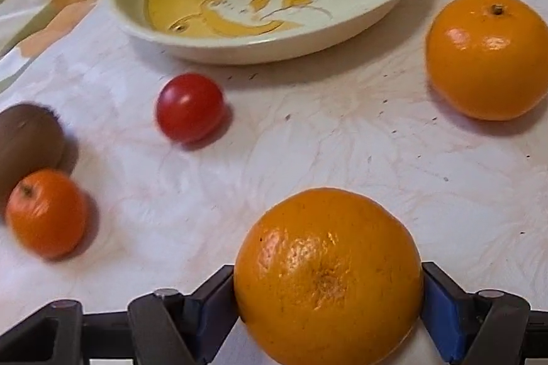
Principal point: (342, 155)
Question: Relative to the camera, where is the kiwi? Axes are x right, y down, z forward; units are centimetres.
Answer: (-14.4, -1.2, 18.5)

